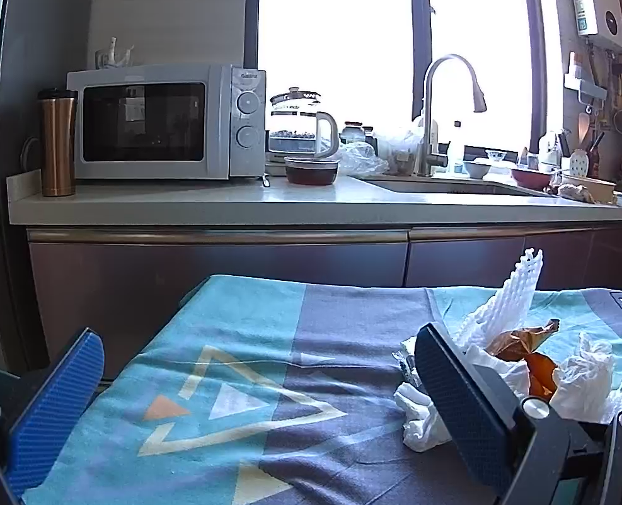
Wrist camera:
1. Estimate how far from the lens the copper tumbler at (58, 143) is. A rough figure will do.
The copper tumbler at (58, 143) sits about 57 cm away.
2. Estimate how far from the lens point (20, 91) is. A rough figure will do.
Point (20, 91) sits about 54 cm away.
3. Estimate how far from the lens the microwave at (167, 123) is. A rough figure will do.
The microwave at (167, 123) sits about 74 cm away.
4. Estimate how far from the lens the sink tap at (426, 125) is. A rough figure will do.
The sink tap at (426, 125) sits about 121 cm away.
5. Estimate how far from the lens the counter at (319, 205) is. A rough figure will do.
The counter at (319, 205) sits about 68 cm away.
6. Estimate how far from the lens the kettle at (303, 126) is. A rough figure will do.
The kettle at (303, 126) sits about 106 cm away.
